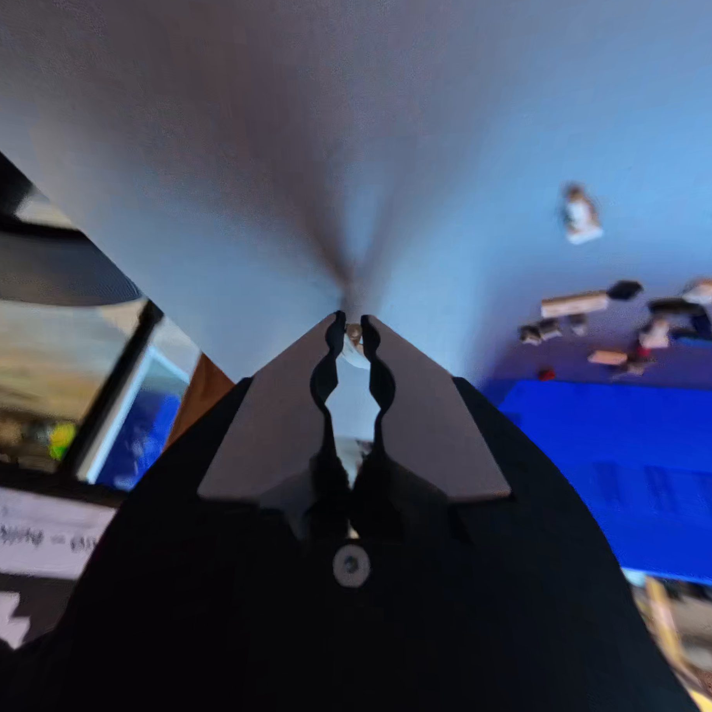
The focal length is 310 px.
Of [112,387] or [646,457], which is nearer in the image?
[646,457]

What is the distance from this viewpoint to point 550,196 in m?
0.099

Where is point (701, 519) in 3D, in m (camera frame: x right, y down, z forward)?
(0.170, 0.080, 0.155)

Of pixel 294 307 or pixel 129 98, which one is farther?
pixel 294 307

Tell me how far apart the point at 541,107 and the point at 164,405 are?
3.463m

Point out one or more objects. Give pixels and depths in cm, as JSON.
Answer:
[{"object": "table", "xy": [225, 138], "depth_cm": 9.6}]

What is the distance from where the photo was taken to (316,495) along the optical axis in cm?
7.5

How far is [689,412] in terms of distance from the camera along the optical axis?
0.610 ft

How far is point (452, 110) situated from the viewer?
3.20 inches

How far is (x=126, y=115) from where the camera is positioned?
93 millimetres

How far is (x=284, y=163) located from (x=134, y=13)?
4.4cm

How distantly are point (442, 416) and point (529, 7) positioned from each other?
3.58 inches

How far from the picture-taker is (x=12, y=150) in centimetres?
10.9

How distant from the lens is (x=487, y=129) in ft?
0.276

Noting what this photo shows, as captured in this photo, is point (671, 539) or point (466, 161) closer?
point (466, 161)

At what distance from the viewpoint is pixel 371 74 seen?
7.7 centimetres

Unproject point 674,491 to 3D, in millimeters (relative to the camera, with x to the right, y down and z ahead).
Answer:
(165, 70, 164)

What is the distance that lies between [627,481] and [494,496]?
162mm
